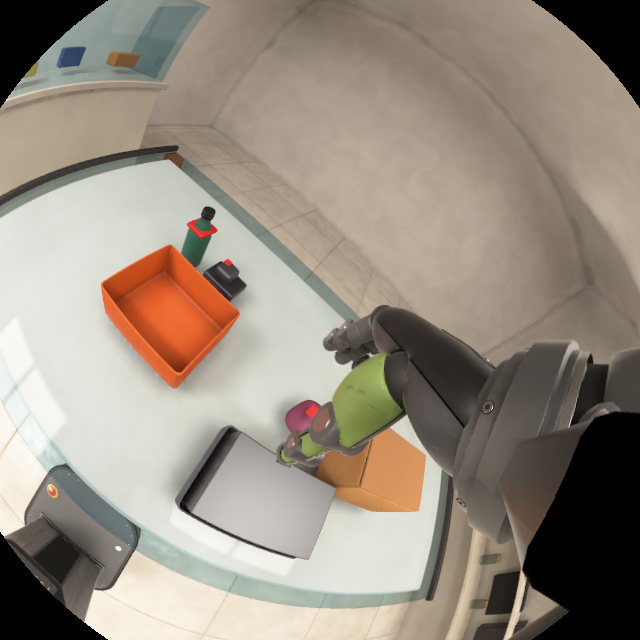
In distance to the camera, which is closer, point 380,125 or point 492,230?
point 380,125

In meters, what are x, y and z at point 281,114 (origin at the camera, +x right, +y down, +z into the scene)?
(-0.551, -2.940, 2.354)

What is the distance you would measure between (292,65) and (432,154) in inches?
93.60

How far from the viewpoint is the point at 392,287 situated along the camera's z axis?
11.059 ft

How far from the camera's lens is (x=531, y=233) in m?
2.102

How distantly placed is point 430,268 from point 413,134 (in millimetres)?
1891

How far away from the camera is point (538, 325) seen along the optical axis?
102.96 inches

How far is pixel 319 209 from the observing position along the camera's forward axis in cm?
309.2

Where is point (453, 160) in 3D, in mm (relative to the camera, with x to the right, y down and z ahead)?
(1676, -2003, 2075)

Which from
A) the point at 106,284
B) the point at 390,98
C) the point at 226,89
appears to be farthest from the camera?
the point at 226,89

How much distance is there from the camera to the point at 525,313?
2727mm

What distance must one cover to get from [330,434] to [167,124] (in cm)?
399.0

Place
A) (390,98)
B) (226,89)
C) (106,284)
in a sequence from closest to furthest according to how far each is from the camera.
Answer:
1. (106,284)
2. (390,98)
3. (226,89)

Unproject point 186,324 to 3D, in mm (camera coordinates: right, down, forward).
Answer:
(-279, 9, 429)

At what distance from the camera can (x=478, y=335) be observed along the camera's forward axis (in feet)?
10.774

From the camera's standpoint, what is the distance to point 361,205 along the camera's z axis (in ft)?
9.410

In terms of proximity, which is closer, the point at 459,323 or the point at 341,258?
the point at 341,258

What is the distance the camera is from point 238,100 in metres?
2.298

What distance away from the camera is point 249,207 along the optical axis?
209.5cm

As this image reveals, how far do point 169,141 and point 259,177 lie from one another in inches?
53.17

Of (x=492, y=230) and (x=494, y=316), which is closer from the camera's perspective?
(x=492, y=230)

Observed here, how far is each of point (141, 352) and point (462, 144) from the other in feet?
11.313

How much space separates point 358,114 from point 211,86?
2.209m
